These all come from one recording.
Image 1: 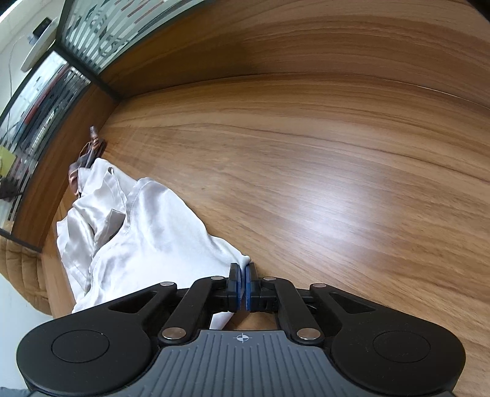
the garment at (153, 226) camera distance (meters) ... 0.206
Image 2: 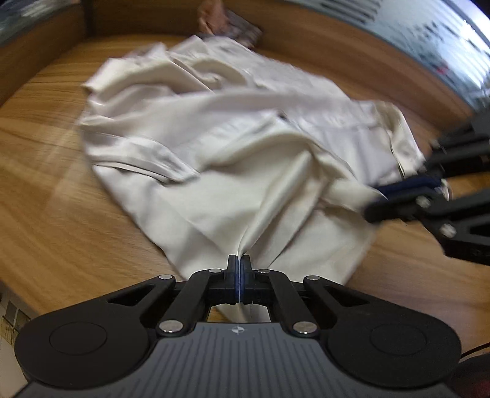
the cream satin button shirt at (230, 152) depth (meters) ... 0.218
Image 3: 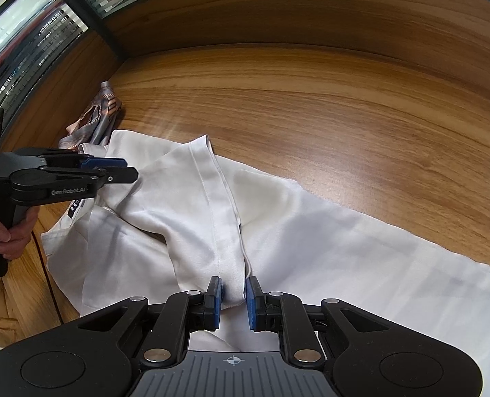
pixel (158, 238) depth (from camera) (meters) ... 0.221
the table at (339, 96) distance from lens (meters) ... 0.255
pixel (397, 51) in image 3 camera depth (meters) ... 0.227
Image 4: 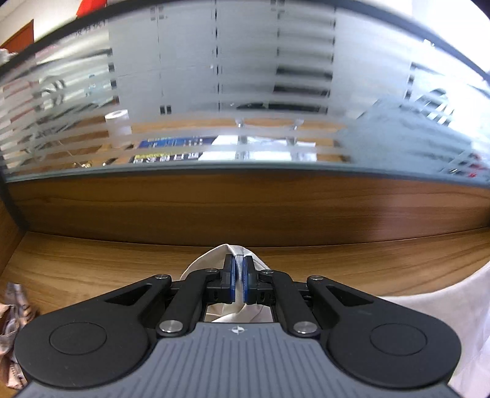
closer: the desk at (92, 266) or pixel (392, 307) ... pixel (392, 307)
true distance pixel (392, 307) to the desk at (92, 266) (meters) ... 0.407
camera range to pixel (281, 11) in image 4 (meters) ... 0.192
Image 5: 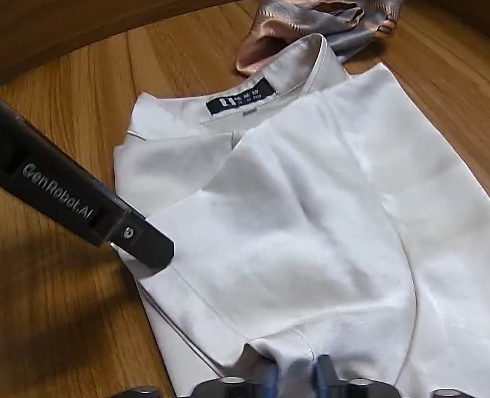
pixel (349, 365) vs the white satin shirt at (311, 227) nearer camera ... pixel (349, 365)
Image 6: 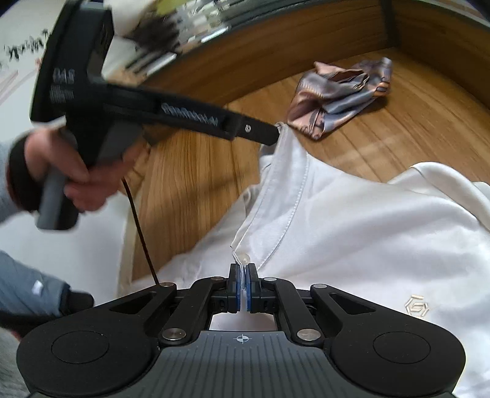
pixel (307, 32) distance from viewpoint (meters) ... 0.316
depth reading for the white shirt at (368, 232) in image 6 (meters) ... 0.148
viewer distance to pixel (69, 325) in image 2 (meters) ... 0.048
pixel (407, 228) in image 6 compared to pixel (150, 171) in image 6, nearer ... pixel (407, 228) in image 6
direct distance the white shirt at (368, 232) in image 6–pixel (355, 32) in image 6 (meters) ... 0.425
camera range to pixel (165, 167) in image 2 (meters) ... 0.209
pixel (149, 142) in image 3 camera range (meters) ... 0.314
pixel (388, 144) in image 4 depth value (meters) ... 0.300
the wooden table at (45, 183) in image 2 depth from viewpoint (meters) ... 0.210
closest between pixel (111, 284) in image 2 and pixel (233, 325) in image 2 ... pixel (233, 325) in image 2
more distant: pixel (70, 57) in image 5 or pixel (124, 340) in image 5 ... pixel (70, 57) in image 5
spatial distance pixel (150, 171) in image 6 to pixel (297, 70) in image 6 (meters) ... 0.343
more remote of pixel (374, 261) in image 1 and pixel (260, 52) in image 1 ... pixel (260, 52) in image 1
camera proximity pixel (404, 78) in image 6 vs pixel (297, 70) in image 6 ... pixel (404, 78) in image 6
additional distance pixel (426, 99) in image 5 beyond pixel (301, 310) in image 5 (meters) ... 0.157
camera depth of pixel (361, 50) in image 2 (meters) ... 0.395
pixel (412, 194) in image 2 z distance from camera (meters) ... 0.143
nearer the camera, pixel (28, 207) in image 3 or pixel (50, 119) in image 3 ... pixel (28, 207) in image 3
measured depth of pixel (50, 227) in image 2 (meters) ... 0.190
